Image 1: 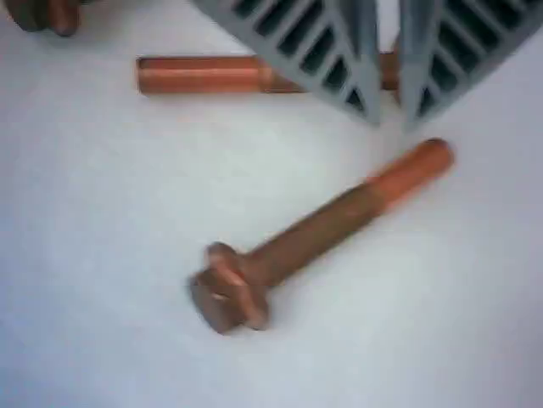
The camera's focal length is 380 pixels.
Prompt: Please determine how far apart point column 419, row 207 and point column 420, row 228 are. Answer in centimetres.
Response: They're about 1.0 cm apart.

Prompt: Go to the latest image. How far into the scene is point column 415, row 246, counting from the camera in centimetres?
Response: Point column 415, row 246 sits about 18.5 cm away.

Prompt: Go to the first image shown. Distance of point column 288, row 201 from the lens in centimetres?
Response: Its depth is about 19.4 cm.

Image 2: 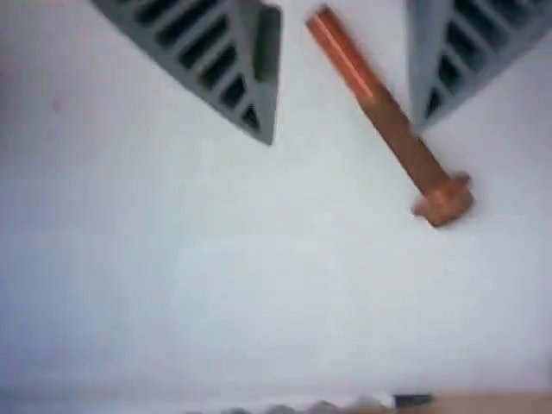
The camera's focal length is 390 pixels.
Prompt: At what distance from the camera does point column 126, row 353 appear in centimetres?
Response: I'd say 22.5 cm.

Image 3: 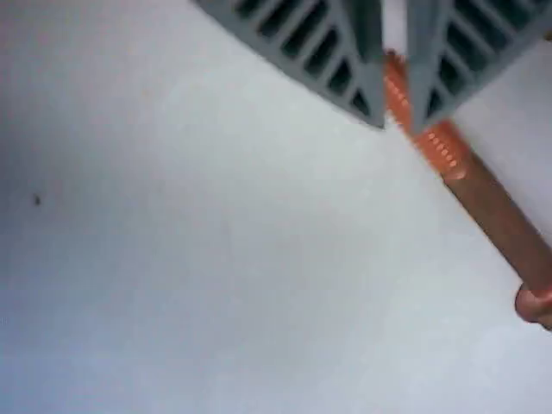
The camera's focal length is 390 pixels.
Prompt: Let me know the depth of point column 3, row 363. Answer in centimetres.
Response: The depth is 16.4 cm.

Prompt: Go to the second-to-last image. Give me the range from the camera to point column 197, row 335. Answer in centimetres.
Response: Roughly 22.6 cm from the viewpoint.

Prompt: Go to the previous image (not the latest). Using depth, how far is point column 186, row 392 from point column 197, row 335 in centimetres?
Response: It's about 3.0 cm.

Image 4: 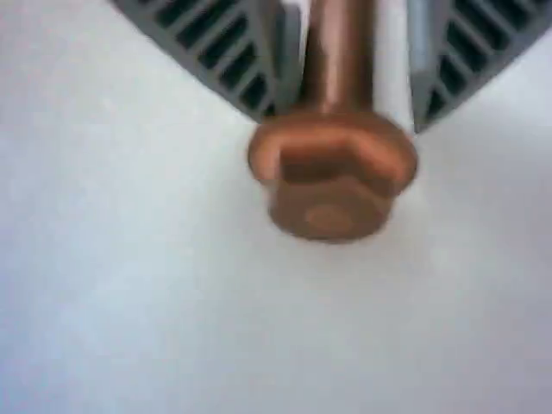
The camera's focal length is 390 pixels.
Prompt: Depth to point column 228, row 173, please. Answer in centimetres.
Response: That's 11.9 cm.

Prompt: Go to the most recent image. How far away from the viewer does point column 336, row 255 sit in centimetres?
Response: The camera is 13.0 cm from point column 336, row 255.

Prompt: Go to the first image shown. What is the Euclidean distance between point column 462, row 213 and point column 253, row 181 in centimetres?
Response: 10.0 cm

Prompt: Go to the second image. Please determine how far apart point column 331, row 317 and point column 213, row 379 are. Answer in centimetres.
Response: Best guess: 7.4 cm.

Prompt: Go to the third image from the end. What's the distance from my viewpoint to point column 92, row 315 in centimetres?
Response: 23.4 cm.

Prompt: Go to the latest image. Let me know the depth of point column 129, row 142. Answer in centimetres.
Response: Depth: 11.6 cm.

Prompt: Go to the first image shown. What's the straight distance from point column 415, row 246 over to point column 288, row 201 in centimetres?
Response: I'd say 6.5 cm.

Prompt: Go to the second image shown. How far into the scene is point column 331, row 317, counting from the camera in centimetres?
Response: I'd say 22.4 cm.

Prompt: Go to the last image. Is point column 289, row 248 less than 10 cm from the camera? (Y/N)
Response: N.

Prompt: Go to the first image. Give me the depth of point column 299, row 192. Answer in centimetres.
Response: Roughly 19.1 cm.

